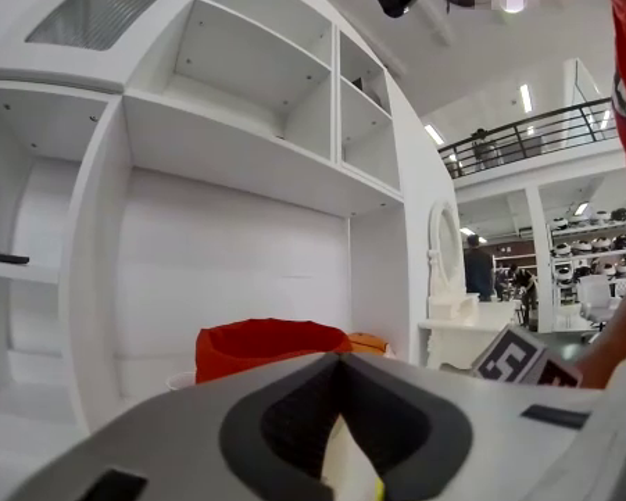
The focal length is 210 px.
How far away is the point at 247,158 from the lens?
379mm

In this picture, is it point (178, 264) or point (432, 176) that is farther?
point (432, 176)

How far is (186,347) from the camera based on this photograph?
40.6cm

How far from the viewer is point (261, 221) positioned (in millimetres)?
551

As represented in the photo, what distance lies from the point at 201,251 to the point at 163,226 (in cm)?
10.2

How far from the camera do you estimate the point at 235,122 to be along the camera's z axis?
28.8 centimetres

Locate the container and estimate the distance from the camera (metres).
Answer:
(268, 349), 0.297 metres

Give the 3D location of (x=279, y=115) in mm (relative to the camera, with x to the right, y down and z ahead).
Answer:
(-109, -427, 599)

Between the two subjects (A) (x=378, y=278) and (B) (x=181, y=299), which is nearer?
(B) (x=181, y=299)

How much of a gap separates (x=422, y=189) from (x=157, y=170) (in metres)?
1.36

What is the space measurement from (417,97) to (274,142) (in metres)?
4.45

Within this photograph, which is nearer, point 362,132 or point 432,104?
point 362,132

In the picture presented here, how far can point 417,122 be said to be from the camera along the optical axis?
1.36 meters

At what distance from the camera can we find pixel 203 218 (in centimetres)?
45.9

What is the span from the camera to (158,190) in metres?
0.40

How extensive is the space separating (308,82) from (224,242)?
482 mm

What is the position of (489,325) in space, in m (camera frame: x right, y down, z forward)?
(0.870, 0.371, 0.809)

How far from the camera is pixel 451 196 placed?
168.0 centimetres
